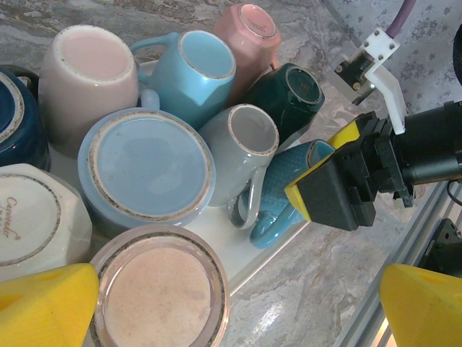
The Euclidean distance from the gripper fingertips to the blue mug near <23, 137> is 174 mm.
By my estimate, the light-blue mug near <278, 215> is 286 mm from the camera.
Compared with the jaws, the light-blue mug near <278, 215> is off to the right.
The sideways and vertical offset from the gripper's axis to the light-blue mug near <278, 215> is 41 mm to the right and 89 mm down.
